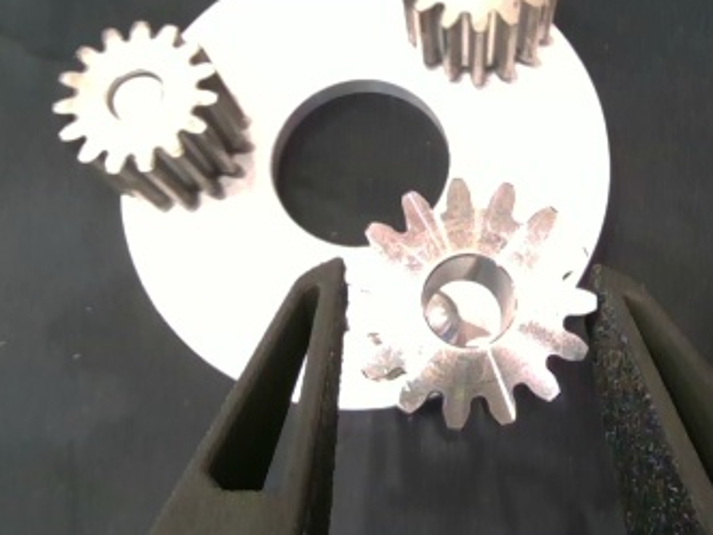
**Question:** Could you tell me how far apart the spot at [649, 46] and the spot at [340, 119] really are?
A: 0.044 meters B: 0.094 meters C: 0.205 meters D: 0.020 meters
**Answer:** B

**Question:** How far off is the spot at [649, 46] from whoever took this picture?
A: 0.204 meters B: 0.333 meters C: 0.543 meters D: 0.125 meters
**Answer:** A

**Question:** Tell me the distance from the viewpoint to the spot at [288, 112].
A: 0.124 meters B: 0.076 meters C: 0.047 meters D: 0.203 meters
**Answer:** D

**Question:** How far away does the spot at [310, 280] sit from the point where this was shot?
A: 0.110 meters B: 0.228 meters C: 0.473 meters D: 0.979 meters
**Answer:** A

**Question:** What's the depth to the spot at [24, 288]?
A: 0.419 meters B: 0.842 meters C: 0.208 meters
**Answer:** C

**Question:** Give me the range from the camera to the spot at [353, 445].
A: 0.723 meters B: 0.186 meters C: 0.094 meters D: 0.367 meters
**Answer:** B

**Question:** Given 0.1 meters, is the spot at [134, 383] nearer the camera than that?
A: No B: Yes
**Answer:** A

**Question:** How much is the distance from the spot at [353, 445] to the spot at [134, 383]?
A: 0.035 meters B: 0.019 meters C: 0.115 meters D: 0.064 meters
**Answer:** D

